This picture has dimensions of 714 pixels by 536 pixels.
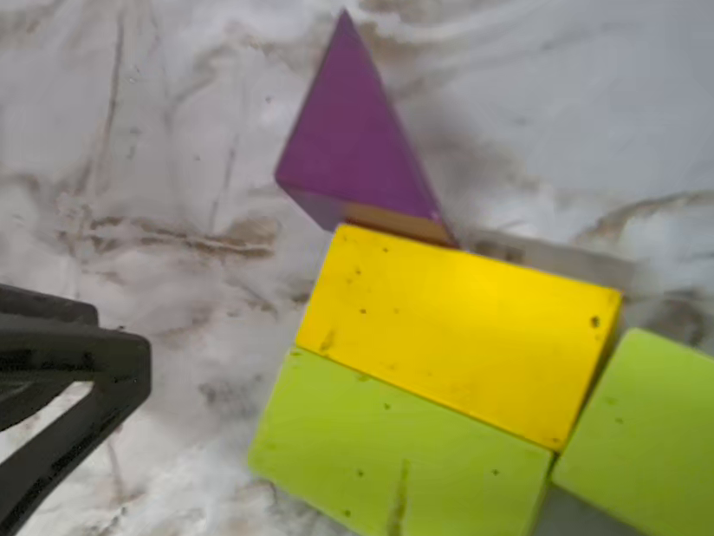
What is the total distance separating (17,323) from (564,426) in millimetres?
102

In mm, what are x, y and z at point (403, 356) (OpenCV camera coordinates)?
(9, 18, 128)

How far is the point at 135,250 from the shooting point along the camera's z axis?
18.6cm

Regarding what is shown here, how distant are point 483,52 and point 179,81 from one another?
100 millimetres

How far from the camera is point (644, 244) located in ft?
0.440

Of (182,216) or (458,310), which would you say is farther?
(182,216)

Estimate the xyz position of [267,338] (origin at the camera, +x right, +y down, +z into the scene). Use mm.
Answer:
(-26, 18, 158)

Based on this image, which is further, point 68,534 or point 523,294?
point 68,534

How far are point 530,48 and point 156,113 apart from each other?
0.118 meters

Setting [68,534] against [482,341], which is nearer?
[482,341]

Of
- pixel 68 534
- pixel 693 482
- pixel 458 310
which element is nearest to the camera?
pixel 693 482

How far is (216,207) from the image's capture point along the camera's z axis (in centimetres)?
17.8

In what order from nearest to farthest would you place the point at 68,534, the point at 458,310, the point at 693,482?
the point at 693,482, the point at 458,310, the point at 68,534

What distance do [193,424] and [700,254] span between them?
12.2 centimetres

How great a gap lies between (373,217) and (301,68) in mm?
70

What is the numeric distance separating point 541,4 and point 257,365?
10.7cm

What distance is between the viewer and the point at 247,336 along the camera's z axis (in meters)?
0.161

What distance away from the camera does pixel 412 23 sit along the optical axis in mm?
172

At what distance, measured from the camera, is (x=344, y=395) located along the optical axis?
0.425ft

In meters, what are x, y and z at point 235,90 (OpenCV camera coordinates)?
(-0.041, -0.052, 0.190)

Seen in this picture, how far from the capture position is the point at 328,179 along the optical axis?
13.0 cm

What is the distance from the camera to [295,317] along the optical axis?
0.157 m

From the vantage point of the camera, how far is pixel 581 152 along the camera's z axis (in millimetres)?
145
